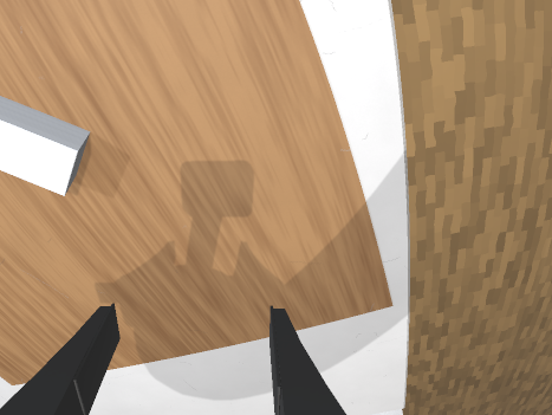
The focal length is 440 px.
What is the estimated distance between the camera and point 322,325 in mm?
309

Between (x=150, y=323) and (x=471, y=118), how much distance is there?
1.068 metres

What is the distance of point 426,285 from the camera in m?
1.507

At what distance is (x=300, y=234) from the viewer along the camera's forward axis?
0.253 meters

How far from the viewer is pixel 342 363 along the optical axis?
34.3cm

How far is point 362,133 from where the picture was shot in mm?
214

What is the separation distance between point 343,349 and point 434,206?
41.54 inches

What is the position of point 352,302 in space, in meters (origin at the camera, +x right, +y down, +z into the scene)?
(0.053, 0.064, 0.292)

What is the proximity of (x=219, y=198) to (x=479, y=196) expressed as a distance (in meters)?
1.227

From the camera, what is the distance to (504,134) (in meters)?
1.128

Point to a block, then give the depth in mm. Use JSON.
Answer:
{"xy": [7, 135], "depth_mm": 181}

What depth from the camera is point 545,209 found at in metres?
1.302

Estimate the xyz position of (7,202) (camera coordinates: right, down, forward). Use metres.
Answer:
(-0.161, -0.006, 0.229)

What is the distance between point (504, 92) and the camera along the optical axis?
1.050 metres
